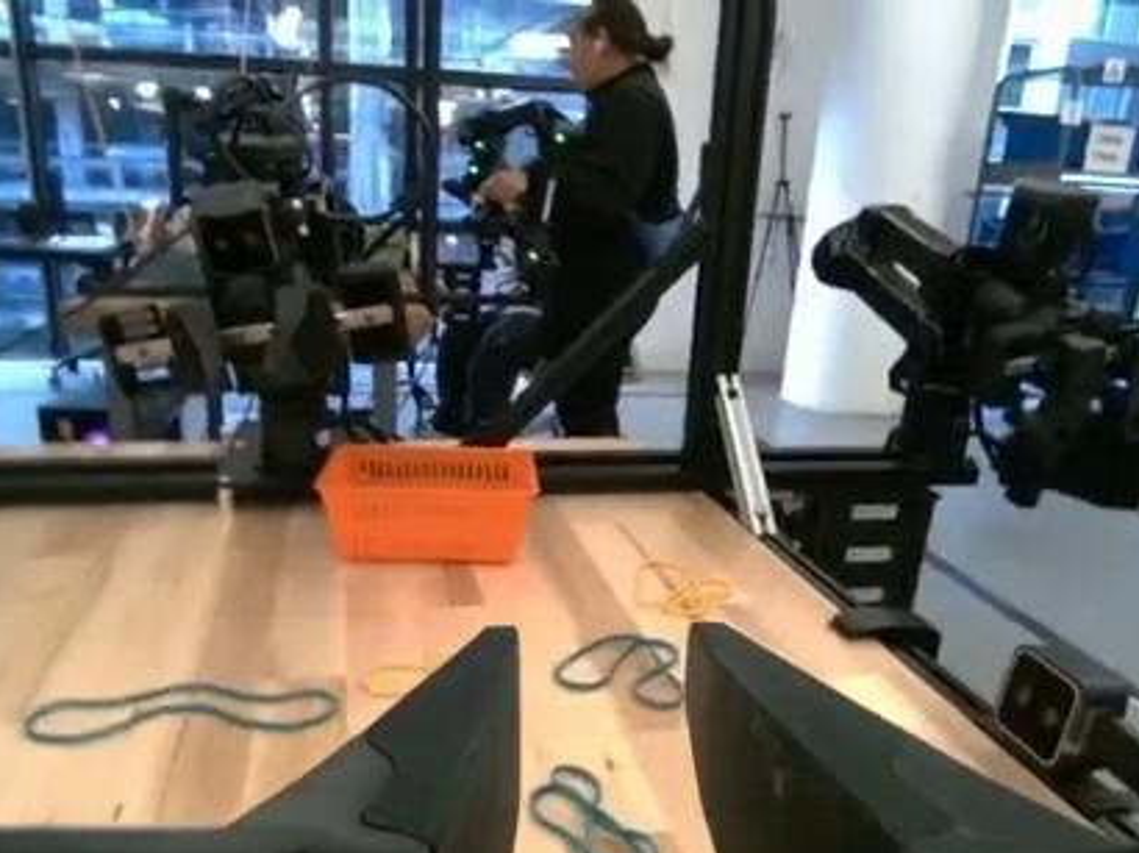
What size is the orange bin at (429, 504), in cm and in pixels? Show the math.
True size ≈ 14.1 cm
Edges: (323, 501), (528, 506)
Size in the image = √((528 − 323)² + (506 − 501)²) = 205 px
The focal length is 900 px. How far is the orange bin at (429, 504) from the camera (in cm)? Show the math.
Depth = focal length × true size / size in the image = 900 × 14.1 / 205 = 61.9 cm
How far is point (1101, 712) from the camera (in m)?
0.396
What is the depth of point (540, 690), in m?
0.484
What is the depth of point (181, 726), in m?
0.436
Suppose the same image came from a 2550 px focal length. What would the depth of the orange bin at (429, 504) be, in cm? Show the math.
Depth = focal length × true size / size in the image = 2550 × 14.1 / 205 = 175.4 cm
